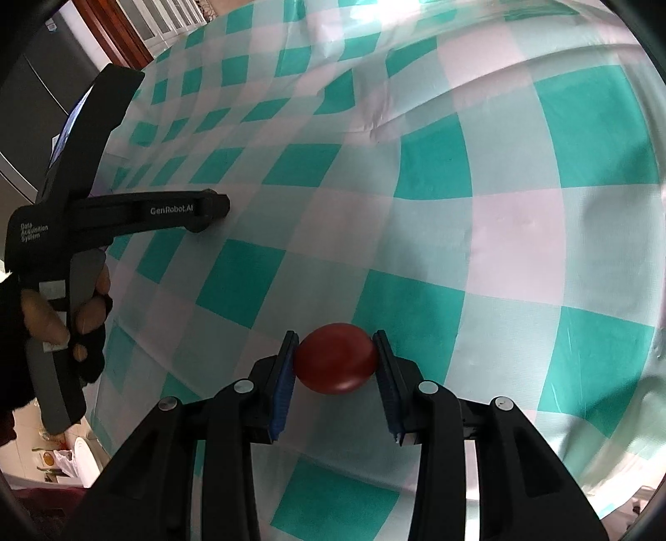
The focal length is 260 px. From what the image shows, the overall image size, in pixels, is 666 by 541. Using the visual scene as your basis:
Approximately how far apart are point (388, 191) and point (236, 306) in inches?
5.25

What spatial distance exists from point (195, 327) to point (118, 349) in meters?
0.12

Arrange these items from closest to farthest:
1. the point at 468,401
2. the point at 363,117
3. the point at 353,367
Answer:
1. the point at 468,401
2. the point at 353,367
3. the point at 363,117

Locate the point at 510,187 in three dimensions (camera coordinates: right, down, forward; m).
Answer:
(0.099, -0.051, 0.114)

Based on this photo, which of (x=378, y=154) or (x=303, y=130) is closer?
(x=378, y=154)

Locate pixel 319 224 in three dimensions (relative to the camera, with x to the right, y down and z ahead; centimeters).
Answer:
(-1.0, -3.7, 17.7)

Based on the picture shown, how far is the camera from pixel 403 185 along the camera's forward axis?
171 mm

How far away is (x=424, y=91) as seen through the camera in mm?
143

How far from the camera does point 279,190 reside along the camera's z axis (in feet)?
0.66

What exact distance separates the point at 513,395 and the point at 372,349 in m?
0.08

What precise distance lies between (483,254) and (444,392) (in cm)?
9.5

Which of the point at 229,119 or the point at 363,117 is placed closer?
the point at 363,117

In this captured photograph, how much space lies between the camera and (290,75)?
0.30 meters

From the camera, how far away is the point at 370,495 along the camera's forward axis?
0.320ft

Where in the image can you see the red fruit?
(335, 364)

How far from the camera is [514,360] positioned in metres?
0.11

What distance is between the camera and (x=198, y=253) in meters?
0.20

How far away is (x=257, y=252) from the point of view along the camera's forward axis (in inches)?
7.09
